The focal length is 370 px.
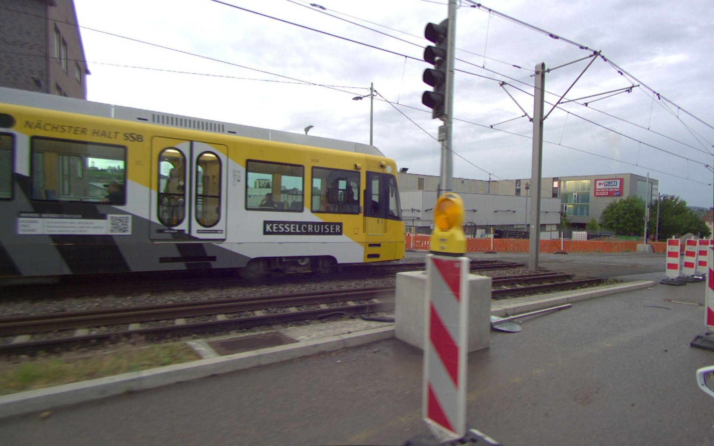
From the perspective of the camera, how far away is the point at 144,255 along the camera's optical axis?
7.67 m

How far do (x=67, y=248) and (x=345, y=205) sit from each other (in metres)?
6.34

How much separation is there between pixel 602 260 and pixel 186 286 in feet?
56.3

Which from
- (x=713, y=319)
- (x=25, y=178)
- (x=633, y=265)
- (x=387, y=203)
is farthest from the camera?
(x=633, y=265)

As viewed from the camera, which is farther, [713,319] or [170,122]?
[170,122]

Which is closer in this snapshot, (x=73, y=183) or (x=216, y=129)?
(x=73, y=183)

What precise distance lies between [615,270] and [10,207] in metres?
16.7

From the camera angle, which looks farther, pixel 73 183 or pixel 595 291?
pixel 595 291

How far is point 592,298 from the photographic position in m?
7.54

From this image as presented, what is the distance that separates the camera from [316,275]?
33.2 ft

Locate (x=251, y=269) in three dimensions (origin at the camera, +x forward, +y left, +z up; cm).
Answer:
(914, 269, -104)

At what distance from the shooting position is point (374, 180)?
10639mm

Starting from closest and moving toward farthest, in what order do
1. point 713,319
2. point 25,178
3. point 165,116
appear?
1. point 713,319
2. point 25,178
3. point 165,116

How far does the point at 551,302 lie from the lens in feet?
21.9

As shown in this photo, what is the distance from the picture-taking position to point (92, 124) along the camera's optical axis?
709cm

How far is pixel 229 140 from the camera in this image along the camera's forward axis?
8428mm

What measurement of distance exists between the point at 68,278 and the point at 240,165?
4.24m

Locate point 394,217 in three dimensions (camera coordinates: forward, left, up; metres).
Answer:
(11.09, -1.05, 0.23)

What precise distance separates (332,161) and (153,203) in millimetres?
4350

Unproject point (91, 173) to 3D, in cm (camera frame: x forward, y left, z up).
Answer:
(714, 523, 99)

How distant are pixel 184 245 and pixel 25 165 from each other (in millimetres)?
3008

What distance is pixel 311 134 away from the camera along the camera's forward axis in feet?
32.4

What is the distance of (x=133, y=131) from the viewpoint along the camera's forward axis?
7.42 m
